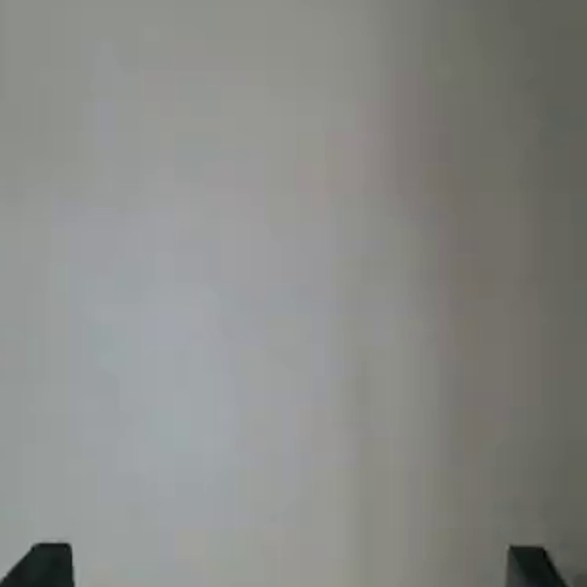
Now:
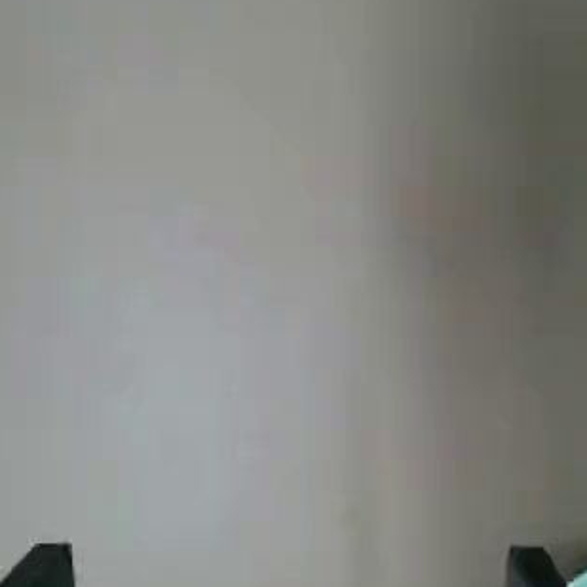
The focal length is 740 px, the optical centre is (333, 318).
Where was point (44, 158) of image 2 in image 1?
[68, 212]
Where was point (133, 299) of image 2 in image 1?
[154, 348]
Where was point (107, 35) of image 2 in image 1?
[129, 93]
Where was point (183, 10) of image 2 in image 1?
[204, 70]
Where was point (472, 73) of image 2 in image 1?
[487, 135]
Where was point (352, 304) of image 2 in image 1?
[365, 356]
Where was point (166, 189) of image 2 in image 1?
[186, 243]
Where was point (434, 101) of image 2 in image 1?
[449, 162]
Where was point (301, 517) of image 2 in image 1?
[312, 553]
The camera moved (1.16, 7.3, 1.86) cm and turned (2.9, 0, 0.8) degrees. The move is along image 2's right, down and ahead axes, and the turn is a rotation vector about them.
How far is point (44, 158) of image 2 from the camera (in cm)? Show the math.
Same point in image 1: (68, 212)
Lens distortion: small
Corrected for the turn = (68, 212) rotated by (-2.9, 0, -0.8) degrees = (68, 254)
Disparity in y = 254 - 158 = 96 px
Pixels from centre = 254 - 318 = -64 px
Depth = (focal length · move down - pixels from centre · move ahead) / disparity = (740 · 7.3 - (-64) · 1.86) / 96 = (5402 - (-119.04)) / 96 = 5521.04 / 96 = 57.5 cm
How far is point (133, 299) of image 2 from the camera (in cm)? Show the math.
Same point in image 1: (154, 348)
Lens distortion: small
Corrected for the turn = (154, 348) rotated by (-2.9, 0, -0.8) degrees = (154, 388)
Disparity in y = 388 - 299 = 89 px
Pixels from centre = 388 - 318 = 70 px
Depth = (focal length · move down - pixels from centre · move ahead) / disparity = (740 · 7.3 - 70 · 1.86) / 89 = (5402 - 130.2) / 89 = 5271.8 / 89 = 59.2 cm
